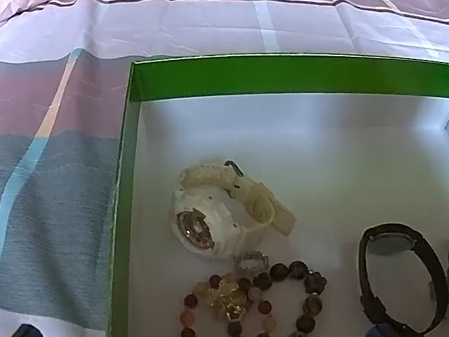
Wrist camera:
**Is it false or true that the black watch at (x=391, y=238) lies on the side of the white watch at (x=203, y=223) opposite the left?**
True.

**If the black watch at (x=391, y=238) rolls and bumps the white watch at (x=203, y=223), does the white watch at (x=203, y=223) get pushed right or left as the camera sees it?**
Left.

